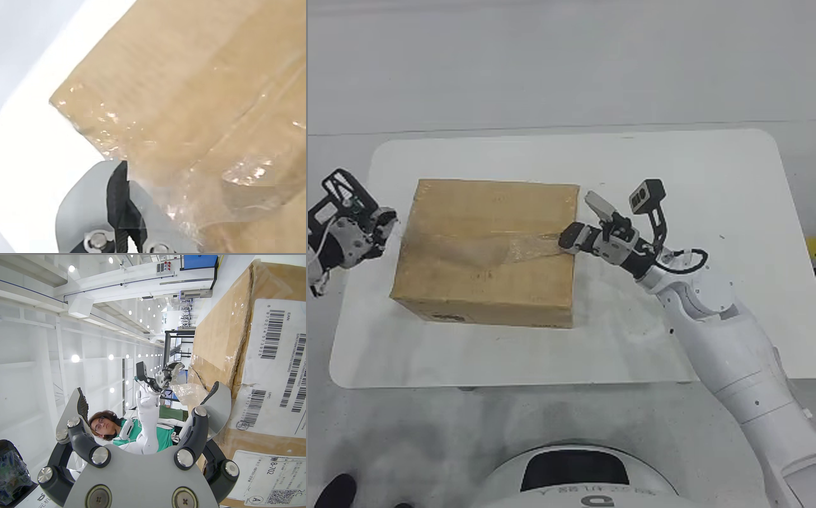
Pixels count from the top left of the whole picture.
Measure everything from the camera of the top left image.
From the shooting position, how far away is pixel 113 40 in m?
0.207

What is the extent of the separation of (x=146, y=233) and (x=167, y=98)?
0.105 metres

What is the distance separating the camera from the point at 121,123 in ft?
0.582

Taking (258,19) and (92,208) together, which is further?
(258,19)

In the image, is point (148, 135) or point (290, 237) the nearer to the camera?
point (148, 135)

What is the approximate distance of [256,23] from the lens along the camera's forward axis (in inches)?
7.35

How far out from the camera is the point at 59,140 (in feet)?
1.233

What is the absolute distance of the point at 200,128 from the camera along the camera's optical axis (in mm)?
168

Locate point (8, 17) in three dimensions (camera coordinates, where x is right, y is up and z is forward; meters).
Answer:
(-0.859, 0.649, 1.602)

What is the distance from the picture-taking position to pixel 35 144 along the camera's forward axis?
15.06 inches

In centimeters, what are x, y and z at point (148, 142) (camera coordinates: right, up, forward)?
(-0.3, -1.1, 16.9)

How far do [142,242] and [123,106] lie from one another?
107mm

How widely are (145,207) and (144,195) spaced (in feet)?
0.035

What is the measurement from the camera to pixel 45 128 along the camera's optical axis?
15.35 inches

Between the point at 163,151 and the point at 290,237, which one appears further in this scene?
the point at 290,237

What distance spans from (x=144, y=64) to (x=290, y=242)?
21.3 cm

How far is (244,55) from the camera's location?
0.591 feet

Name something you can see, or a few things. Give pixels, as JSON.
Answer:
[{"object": "clear tape strip", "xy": [249, 180]}]
